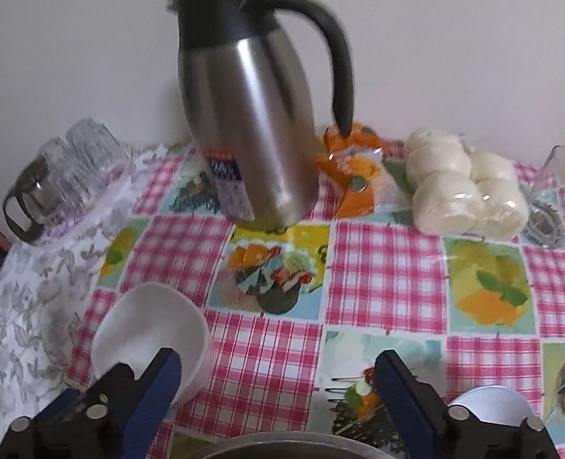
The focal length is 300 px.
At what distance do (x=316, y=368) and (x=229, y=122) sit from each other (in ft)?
0.749

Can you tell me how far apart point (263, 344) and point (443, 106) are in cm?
41.0

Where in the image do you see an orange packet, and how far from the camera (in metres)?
(356, 177), 0.315 metres

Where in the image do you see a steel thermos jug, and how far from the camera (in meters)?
(255, 124), 0.245 meters

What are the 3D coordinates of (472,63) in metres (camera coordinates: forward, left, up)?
(0.307, -0.266, 0.246)

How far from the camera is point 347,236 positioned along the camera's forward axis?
12.65 inches

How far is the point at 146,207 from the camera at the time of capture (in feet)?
1.330

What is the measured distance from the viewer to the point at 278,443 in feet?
0.508

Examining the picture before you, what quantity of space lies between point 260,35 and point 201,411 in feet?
1.075

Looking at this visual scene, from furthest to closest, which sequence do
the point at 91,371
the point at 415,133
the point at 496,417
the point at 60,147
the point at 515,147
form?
the point at 60,147
the point at 515,147
the point at 415,133
the point at 91,371
the point at 496,417

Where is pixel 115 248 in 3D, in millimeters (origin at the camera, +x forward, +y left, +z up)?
(361, 229, -21)

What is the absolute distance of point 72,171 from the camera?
36.7cm

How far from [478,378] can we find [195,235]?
0.352 m

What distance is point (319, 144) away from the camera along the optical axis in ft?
1.255

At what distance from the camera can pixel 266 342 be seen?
26.2 centimetres

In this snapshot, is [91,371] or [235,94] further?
[91,371]

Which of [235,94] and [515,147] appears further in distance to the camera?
[515,147]

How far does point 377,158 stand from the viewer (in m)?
0.344

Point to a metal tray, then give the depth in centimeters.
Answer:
(222, 456), 15.3 centimeters

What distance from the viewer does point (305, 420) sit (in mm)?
212

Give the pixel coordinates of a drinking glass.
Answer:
[558, 206]
